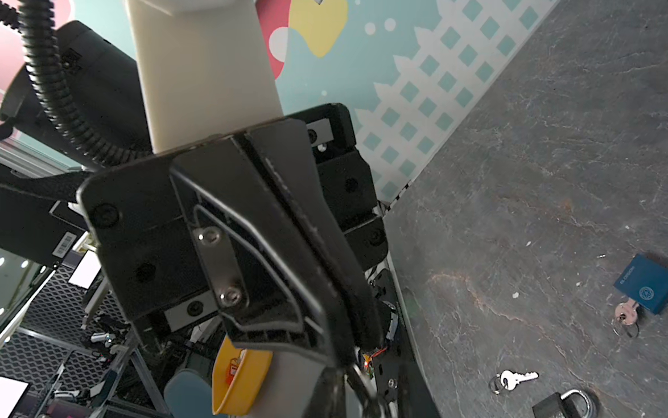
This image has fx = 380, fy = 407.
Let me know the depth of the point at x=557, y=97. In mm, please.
495 millimetres
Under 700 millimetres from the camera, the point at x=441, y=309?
yes
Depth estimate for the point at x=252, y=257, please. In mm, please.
129 millimetres
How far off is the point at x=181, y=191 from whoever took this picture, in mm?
123 millimetres
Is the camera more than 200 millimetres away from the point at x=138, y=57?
no
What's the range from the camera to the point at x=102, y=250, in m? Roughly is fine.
0.13 metres
